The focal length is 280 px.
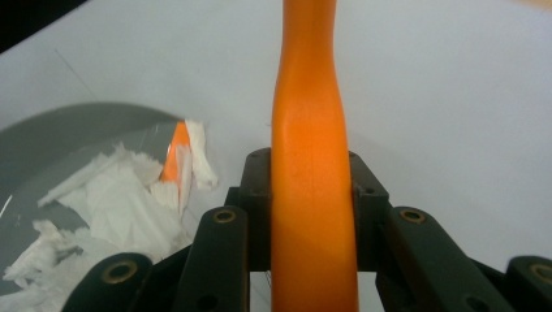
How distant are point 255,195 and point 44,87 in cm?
30.2

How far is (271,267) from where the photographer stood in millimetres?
78

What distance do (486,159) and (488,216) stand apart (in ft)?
0.123

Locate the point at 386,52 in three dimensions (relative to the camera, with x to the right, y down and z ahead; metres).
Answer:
(0.089, -0.083, 0.227)

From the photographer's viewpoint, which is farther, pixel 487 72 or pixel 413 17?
pixel 413 17

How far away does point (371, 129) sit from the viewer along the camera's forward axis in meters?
0.198

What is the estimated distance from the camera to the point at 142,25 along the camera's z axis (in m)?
0.294

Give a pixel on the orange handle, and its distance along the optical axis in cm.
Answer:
[311,195], 7.9 cm

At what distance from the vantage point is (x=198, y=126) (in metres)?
0.222

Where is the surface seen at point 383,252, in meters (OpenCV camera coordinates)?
(0.028, 0.026, 0.074)

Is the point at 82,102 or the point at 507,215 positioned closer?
the point at 507,215

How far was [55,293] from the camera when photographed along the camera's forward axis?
178 mm

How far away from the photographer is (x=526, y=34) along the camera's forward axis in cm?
21.4

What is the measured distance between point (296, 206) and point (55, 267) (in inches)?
7.70

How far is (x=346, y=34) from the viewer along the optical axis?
244 millimetres

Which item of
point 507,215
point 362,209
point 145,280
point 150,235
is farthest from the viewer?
point 150,235

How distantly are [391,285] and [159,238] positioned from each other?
0.156 metres

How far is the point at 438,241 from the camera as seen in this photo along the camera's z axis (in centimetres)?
6.1
